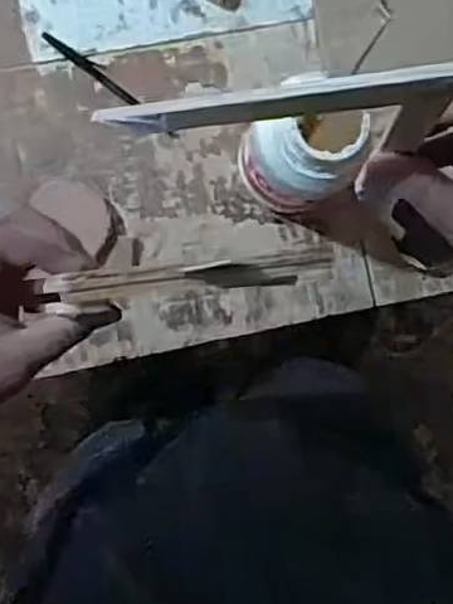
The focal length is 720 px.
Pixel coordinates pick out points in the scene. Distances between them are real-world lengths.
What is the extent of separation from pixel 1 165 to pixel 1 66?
9.0 cm

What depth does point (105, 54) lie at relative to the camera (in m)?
0.671

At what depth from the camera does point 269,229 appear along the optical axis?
2.243 feet

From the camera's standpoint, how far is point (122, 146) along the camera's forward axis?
2.193 feet

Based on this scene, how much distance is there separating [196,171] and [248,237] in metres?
0.079

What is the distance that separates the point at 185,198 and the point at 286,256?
0.294 metres

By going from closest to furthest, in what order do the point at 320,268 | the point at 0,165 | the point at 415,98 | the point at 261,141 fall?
the point at 415,98
the point at 320,268
the point at 261,141
the point at 0,165

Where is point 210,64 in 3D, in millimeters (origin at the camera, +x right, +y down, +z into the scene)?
(-15, -224, 675)

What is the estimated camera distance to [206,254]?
680 millimetres

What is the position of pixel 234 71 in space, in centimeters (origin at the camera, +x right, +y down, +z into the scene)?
(0.8, -22.0, 68.2)

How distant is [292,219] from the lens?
0.695 meters

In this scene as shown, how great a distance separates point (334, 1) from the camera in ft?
2.306

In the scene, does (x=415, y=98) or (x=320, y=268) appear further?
(x=320, y=268)

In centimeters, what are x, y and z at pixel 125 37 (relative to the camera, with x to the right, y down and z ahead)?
(-9.6, -25.0, 67.6)

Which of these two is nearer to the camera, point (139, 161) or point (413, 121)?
point (413, 121)

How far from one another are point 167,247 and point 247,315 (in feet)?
0.323

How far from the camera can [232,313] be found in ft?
2.245

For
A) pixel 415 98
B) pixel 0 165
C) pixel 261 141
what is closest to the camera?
pixel 415 98

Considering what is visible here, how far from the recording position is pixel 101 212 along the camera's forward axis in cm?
65.4

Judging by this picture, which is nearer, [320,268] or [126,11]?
[320,268]

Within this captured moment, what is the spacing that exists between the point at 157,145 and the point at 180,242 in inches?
3.67

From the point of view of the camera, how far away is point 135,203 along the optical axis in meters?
0.672

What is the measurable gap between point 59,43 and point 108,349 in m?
0.286
